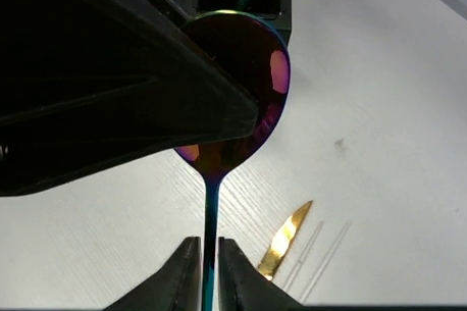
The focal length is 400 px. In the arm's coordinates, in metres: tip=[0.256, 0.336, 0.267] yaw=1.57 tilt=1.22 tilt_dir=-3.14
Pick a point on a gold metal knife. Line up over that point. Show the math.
Gold metal knife: pixel (270, 262)
Going straight down, the gripper lands at: (207, 246)
Gap right in the picture: about 0.060 m
Gap up in the picture: about 0.045 m (measured parallel to the ground, though from here the point appears below the landing spot)
Picture right, in the arm's axes = (cos(yaw), sin(yaw)) = (cos(1.57), sin(1.57)) = (0.001, 1.000)
Picture up, in the arm's axes = (-sin(yaw), cos(yaw)) = (-1.000, 0.001)
Move = gap right * picture right + gap up * picture up = 0.060 * (0.001, 1.000) + 0.045 * (-1.000, 0.001) = (-0.045, 0.060) m
Goal = tip + move = (0.256, 0.336) + (-0.045, 0.060) = (0.211, 0.396) m
Length of the move = sqrt((-0.045)^2 + 0.060^2) = 0.075 m
Lined up before the move (within 0.02 m)? 0.075 >= 0.02, so no
